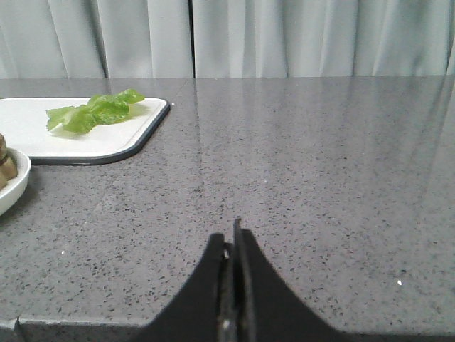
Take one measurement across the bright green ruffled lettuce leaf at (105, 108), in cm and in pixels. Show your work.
True size ≈ 14.4 cm
Opposite edges: (47, 128), (144, 96)
Size in pixels = sqrt((144 - 47)^2 + (128 - 96)^2) = 102 px
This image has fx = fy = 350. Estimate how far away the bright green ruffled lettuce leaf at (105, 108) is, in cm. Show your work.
Depth = focal length * true size / size in pixels = 350 * 14.4 / 102 = 49.4 cm
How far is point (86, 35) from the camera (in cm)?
73.6
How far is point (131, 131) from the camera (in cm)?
45.1
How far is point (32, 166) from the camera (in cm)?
37.9
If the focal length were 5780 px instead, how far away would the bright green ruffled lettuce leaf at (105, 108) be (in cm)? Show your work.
Depth = focal length * true size / size in pixels = 5780 * 14.4 / 102 = 816.0 cm
